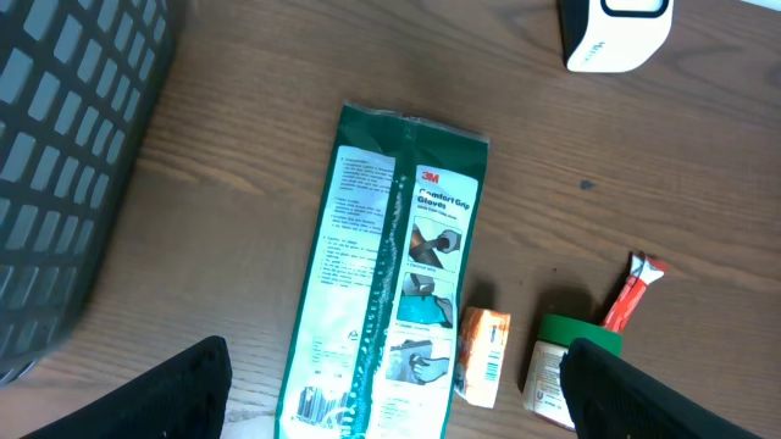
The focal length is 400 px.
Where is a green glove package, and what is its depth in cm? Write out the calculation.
Location: (367, 382)
Opposite edges: (307, 270), (459, 296)
Size in pixels = √((459 − 307)² + (296 − 270)²) = 154 px
Physical size ≈ 12.9 cm
Depth = focal length × physical size ÷ size in pixels = 400 × 12.9 ÷ 154 = 33.5 cm
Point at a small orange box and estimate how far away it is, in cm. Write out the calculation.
Location: (483, 334)
Opposite edges: (470, 403), (488, 309)
Size in pixels = √((488 − 470)² + (403 − 309)²) = 96 px
Physical size ≈ 7.5 cm
Depth = focal length × physical size ÷ size in pixels = 400 × 7.5 ÷ 96 = 31.2 cm
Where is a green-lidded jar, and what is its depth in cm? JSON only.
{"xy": [563, 328], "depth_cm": 34.7}
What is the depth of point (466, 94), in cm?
40.9
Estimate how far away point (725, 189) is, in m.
0.432
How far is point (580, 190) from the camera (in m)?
0.409
